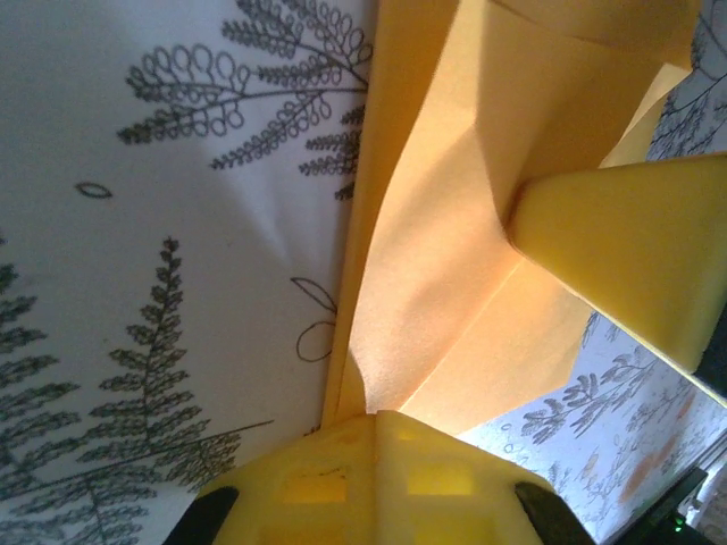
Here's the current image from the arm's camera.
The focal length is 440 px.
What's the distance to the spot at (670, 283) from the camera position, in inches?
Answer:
It's 2.7 in away.
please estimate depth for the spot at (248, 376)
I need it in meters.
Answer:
Close to 0.070 m.
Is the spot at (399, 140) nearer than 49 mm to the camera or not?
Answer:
no
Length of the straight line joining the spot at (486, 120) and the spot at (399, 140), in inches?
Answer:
About 0.7 in apart.
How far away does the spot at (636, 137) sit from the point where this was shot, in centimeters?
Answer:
Around 11.1 cm.
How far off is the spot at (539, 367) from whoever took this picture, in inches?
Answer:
It's about 5.1 in away.
